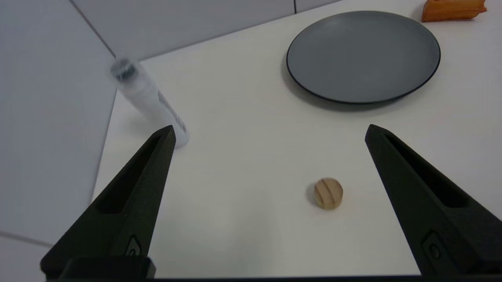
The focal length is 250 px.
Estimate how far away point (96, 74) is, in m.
0.46
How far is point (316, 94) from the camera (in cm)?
36.7
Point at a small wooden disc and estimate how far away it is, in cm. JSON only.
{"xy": [328, 193], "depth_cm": 28.2}
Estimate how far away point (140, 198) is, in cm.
8.0
